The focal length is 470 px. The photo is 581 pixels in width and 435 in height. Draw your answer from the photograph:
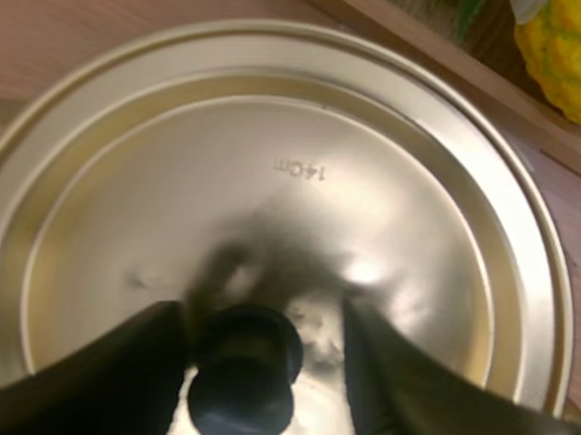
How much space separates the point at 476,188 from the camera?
0.127 meters

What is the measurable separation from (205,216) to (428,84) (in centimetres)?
7.3

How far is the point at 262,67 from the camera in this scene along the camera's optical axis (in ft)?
0.415

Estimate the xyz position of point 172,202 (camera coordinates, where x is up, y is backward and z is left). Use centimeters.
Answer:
(0.4, -13.9, 3.4)

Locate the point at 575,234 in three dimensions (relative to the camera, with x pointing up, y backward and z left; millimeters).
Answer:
(-8, -199, -126)

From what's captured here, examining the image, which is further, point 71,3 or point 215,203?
point 71,3

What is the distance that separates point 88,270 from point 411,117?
10.3cm

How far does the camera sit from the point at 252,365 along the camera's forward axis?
0.360 ft

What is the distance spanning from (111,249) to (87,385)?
0.064 metres

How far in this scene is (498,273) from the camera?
13.2cm

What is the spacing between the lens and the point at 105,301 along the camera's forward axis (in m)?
0.142

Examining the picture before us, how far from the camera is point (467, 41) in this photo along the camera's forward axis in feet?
0.589

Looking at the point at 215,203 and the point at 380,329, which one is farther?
the point at 215,203

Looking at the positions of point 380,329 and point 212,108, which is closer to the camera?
point 380,329

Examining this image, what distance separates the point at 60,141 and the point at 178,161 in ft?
0.104

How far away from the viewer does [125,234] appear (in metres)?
0.140

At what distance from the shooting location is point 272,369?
0.110 m

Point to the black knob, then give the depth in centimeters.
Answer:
[239, 374], 10.9 centimeters

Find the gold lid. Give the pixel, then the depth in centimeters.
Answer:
[321,127], 13.3 centimeters
